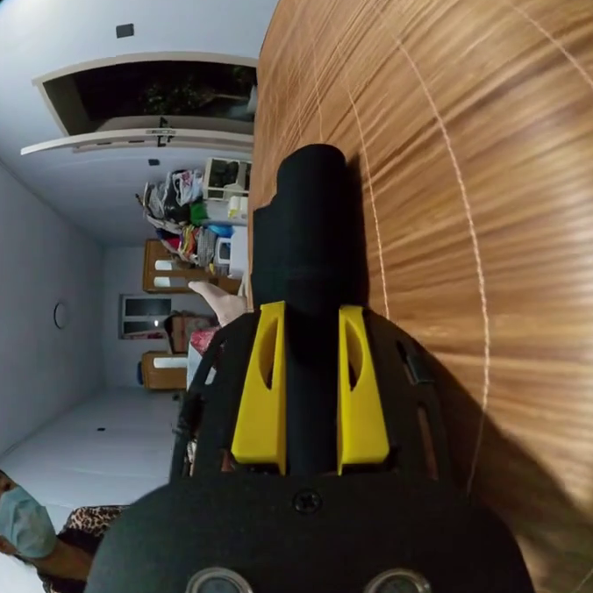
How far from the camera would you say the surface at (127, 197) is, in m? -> 2.59 meters.
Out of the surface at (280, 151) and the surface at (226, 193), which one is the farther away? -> The surface at (226, 193).
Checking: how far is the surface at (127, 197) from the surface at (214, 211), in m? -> 1.45 meters.
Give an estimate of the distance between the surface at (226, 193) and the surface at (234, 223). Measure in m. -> 0.33 meters.
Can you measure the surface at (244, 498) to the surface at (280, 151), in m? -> 0.33 meters.
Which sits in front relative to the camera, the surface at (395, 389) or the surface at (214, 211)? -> The surface at (395, 389).
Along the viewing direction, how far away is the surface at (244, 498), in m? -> 0.04 meters.
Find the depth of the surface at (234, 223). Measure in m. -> 2.38 meters.
